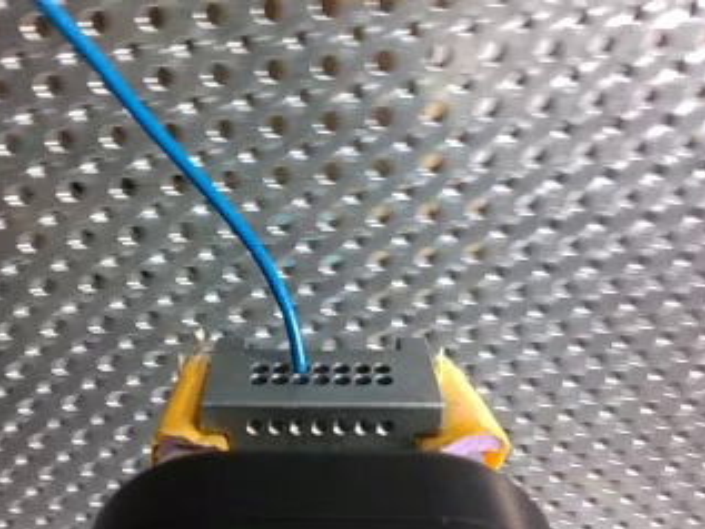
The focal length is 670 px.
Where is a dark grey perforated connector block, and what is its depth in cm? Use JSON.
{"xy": [321, 385], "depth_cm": 11.7}
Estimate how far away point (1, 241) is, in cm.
27.0
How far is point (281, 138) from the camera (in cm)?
25.6
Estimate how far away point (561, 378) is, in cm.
31.4
